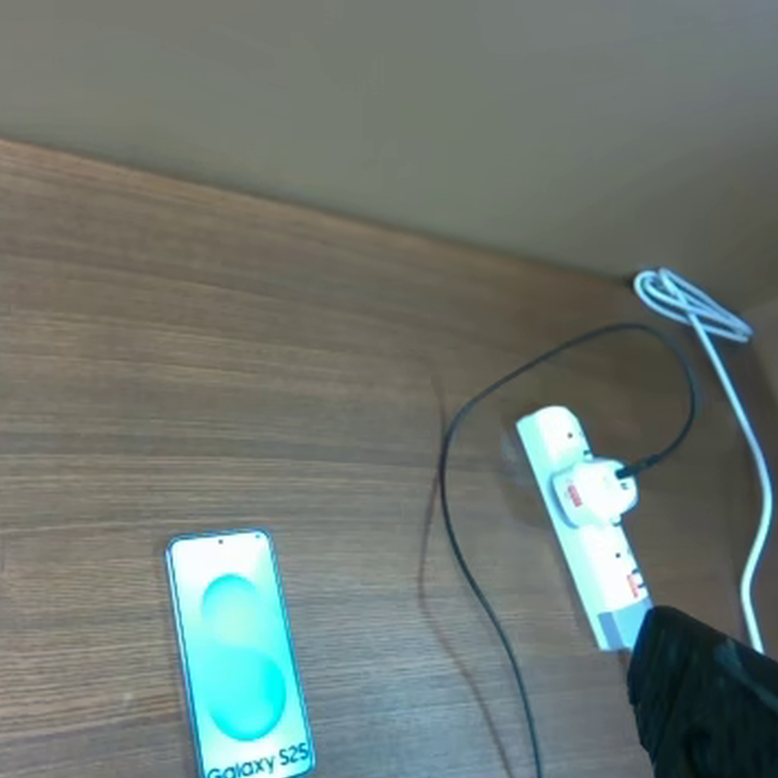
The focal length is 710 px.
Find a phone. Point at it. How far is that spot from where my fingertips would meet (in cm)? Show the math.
Where the fingertips would meet: at (284, 646), depth ~ 9.5 cm
Phone: at (250, 720), depth ~ 41.0 cm
Forward = object depth - fingertip depth = 41.0 - 9.5 = 31.5 cm
Right of the fingertips ~ -2.3 cm
Down from the fingertips ~ 15.5 cm
Straight-line distance = sqrt(forward**2 + right**2 + down**2) = sqrt(31.5**2 + (-2.3)**2 + 15.5**2) = 35.2 cm
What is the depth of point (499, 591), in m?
0.548
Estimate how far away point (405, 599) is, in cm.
50.3
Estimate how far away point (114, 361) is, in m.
0.470
